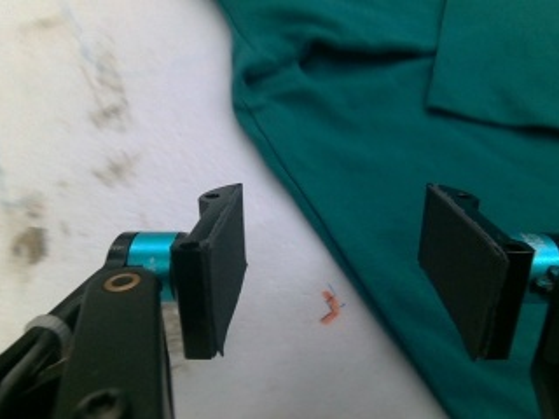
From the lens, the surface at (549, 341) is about 2.7 inches away.
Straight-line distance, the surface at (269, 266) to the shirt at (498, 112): 4.8 inches.
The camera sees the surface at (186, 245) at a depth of 3.0 inches.
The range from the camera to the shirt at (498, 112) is 6.3 inches.
